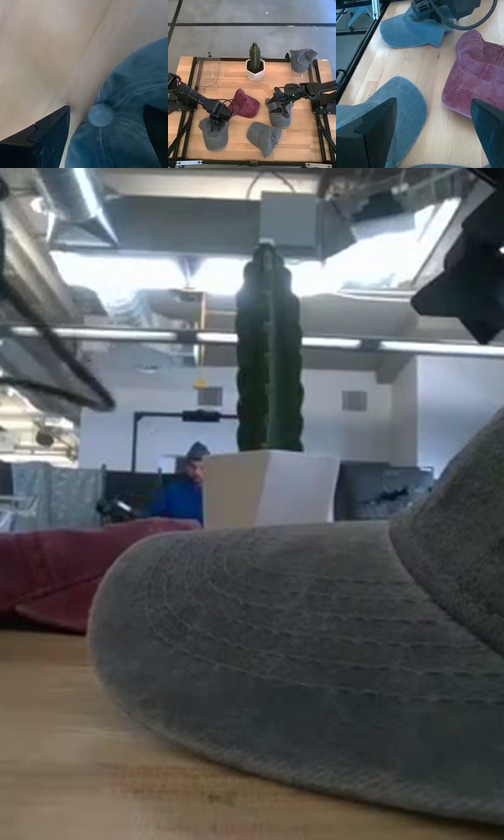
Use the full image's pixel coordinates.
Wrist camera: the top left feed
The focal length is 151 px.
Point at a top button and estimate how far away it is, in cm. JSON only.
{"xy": [101, 115], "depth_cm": 9.2}
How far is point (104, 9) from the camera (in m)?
0.08
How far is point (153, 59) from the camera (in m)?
0.08
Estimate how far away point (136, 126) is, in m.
0.09
